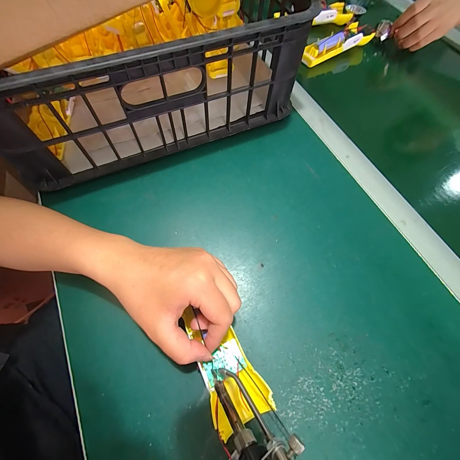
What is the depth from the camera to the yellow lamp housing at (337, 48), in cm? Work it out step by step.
Opposite edges: (301, 61), (375, 30)
Actual span across the line of sight ≈ 15.8 cm
Span in the image = √((375 − 301)² + (61 − 30)²) = 80 px
Focal length ≈ 240 px
Distance from the camera = focal length × actual span ÷ span in the image = 240 × 15.8 ÷ 80 = 47.4 cm
